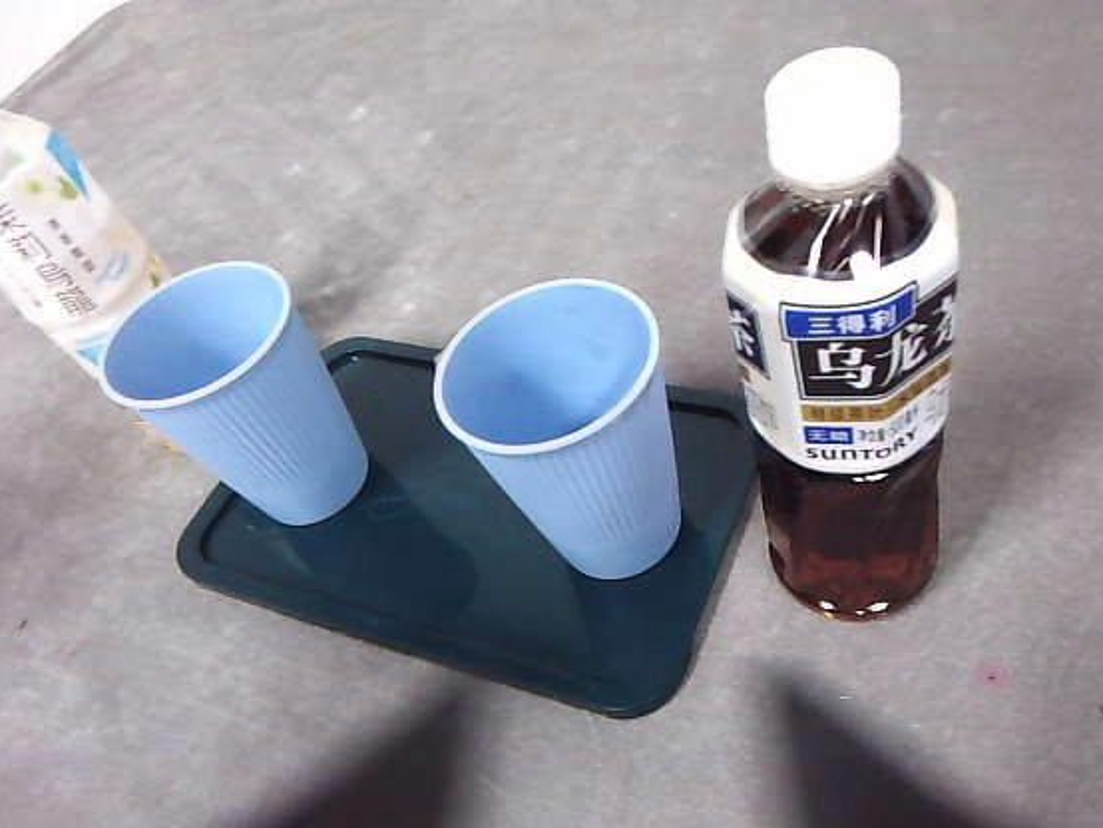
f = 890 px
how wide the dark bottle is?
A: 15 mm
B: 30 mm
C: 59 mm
C
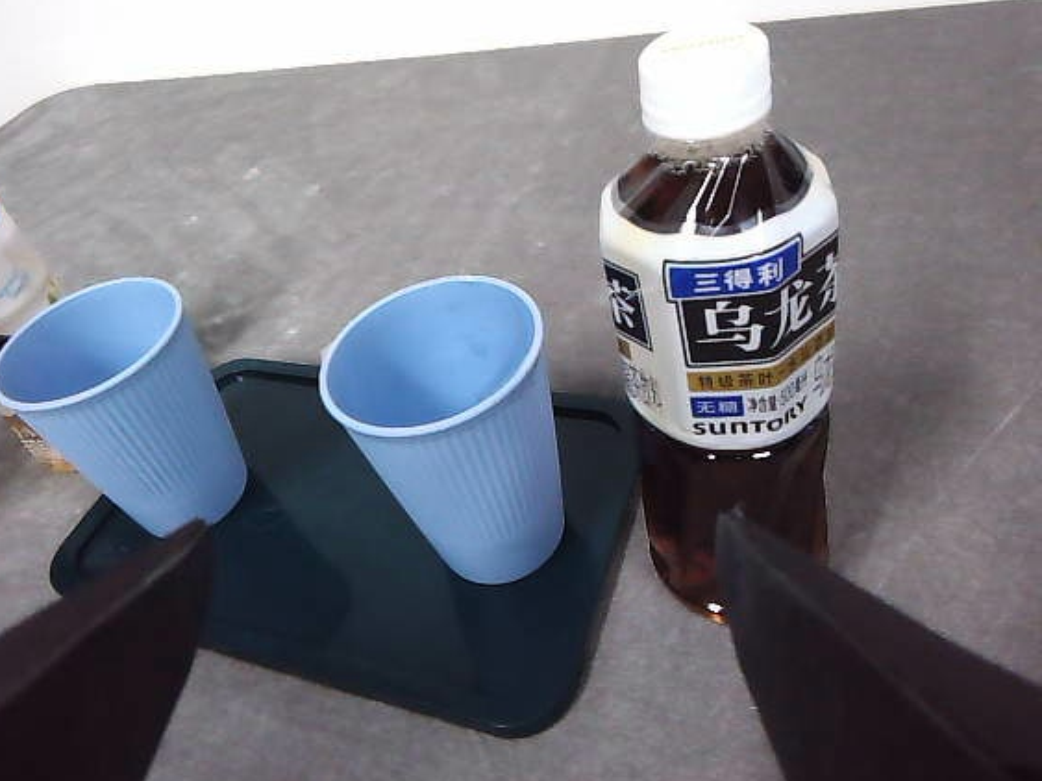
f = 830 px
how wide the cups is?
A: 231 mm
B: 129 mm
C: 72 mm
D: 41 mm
C
